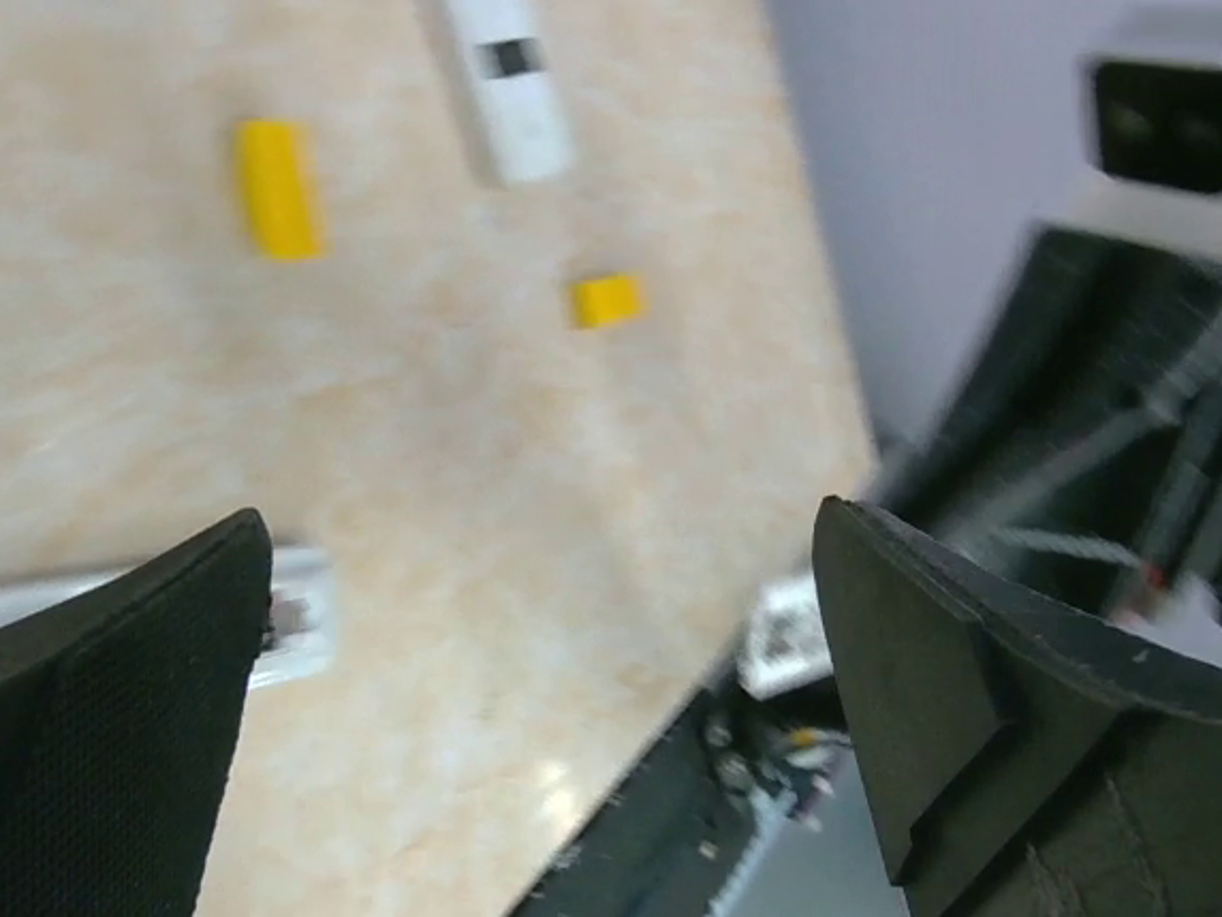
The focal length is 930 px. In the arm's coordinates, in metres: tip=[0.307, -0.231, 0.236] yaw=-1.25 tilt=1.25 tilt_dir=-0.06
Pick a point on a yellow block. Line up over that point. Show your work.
Yellow block: pixel (278, 187)
Where the gripper would land: (48, 559)
Gap right in the image ≈ 0.060 m
Gap up in the image ≈ 0.142 m
Image right, in the arm's axes = (cos(yaw), sin(yaw)) = (cos(-1.25), sin(-1.25)) = (0.315, -0.949)
Image up, in the arm's axes = (-sin(yaw), cos(yaw)) = (0.949, 0.315)
Move = gap right × image right + gap up × image up = 0.060 × (0.315, -0.949) + 0.142 × (0.949, 0.315) = (0.154, -0.012) m
New position = tip + move = (0.307, -0.231) + (0.154, -0.012) = (0.461, -0.243) m
Length of the move = √(0.154² + (-0.012)²) = 0.154 m
Lined up before moving (within 0.02 m)? 0.154 ≥ 0.02, so no
